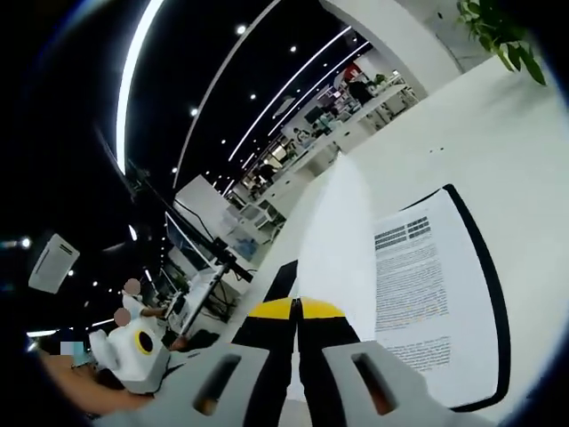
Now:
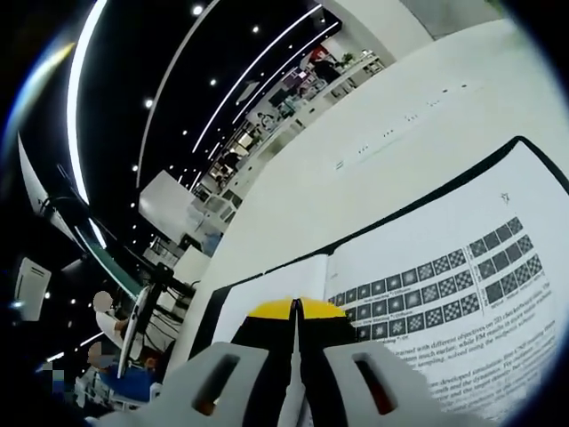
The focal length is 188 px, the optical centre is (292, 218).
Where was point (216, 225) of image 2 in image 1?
[249, 232]
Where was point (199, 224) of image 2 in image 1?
[232, 229]
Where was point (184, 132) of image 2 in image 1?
[223, 141]
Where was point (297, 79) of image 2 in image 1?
[332, 98]
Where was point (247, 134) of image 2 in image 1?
[281, 147]
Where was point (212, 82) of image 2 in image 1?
[252, 96]
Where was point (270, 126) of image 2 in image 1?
[305, 142]
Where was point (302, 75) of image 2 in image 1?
[337, 94]
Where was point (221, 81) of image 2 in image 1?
[260, 95]
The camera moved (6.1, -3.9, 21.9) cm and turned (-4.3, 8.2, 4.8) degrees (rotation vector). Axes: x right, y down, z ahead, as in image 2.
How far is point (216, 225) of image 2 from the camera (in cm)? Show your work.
In image 1: (249, 232)
Lens distortion: small
Without the rotation = (249, 232) rotated by (4.3, -8.2, -4.8) degrees = (221, 223)
Disparity in x = 221 − 216 = 5 px, too small to triangulate
Depth by eye ≈ 331.2 cm
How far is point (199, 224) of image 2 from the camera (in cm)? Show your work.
In image 1: (232, 229)
Lens distortion: too large to triangulate
Depth by eye ≈ 371.8 cm
